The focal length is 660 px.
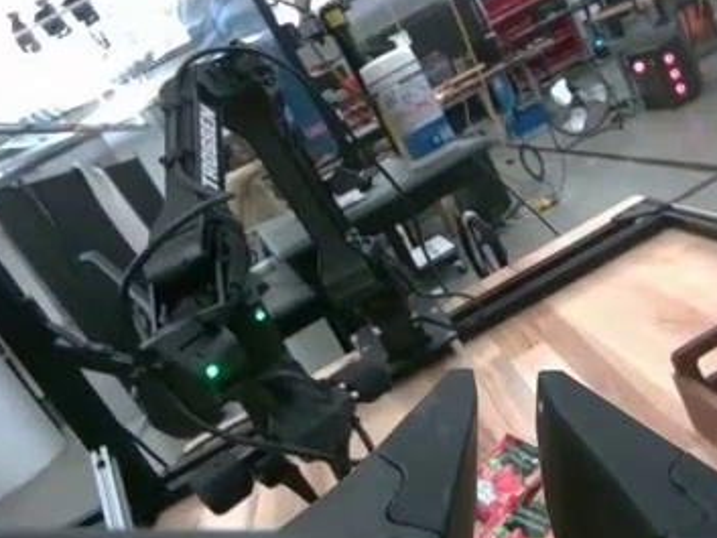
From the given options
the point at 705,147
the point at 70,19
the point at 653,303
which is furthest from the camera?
the point at 70,19

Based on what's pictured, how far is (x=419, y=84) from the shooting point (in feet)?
3.921

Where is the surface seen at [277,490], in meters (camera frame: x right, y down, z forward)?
(-0.083, 0.231, 0.704)

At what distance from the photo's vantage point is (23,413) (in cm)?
394.3

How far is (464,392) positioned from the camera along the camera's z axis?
9.5 cm

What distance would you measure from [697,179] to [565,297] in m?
2.880

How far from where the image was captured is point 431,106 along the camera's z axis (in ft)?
3.965

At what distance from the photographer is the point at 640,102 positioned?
4559mm

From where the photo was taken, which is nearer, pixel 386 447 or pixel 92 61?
pixel 386 447

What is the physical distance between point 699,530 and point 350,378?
0.546 m

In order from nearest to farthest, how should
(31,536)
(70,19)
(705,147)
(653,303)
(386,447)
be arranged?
(31,536)
(386,447)
(653,303)
(705,147)
(70,19)

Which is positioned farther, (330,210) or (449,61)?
(449,61)

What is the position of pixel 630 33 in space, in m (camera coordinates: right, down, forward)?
(1.891, -1.642, 4.401)

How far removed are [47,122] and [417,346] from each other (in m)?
4.078

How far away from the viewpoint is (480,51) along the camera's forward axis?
4.466 meters

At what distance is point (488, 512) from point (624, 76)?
4.692 metres

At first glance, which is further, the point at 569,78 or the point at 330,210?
the point at 569,78

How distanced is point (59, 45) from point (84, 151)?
24.74 inches

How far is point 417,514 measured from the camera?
6.1 cm

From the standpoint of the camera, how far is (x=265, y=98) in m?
0.689

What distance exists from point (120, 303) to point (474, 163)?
78.7 cm

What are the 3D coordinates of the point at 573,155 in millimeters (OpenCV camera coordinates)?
(1565, -827, 4655)

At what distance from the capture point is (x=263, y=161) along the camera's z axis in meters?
0.721
